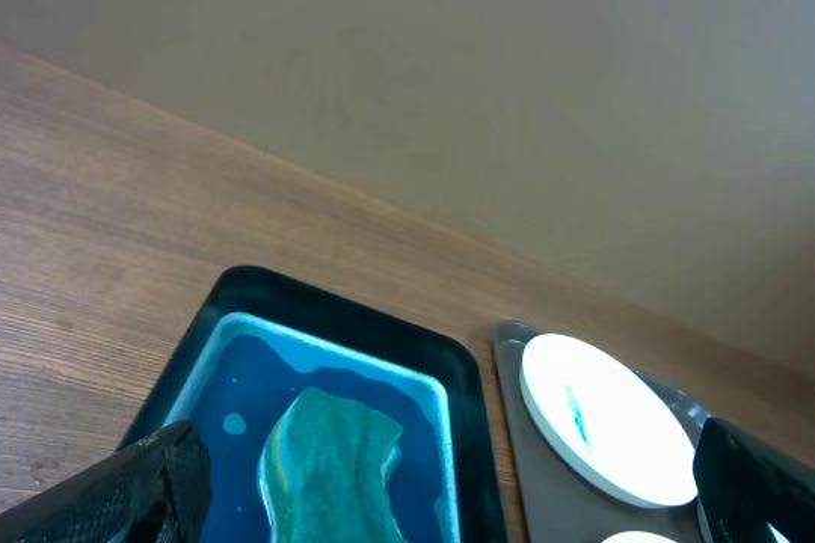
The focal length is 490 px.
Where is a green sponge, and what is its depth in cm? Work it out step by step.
Position in the image: (332, 442)
Opposite edges: (258, 465), (388, 465)
Span in the image = 388 - 258 = 130 px
True span: about 6.6 cm
Depth = focal length * true span / span in the image = 490 * 6.6 / 130 = 24.9 cm
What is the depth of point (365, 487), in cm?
24.6
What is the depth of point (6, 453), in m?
0.21
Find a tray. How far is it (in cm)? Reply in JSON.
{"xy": [574, 515], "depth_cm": 34.3}
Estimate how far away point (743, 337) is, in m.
0.84
